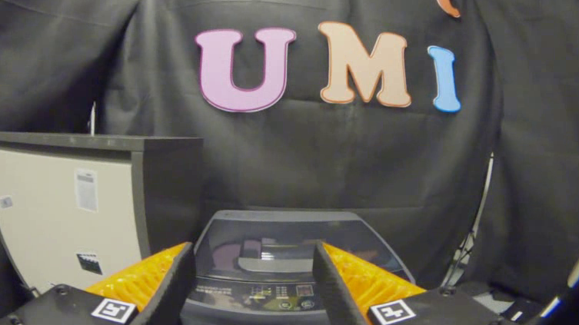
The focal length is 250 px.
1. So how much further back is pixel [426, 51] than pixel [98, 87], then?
0.114 meters
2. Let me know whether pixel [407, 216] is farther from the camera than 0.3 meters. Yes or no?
yes
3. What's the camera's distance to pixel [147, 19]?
0.561 meters
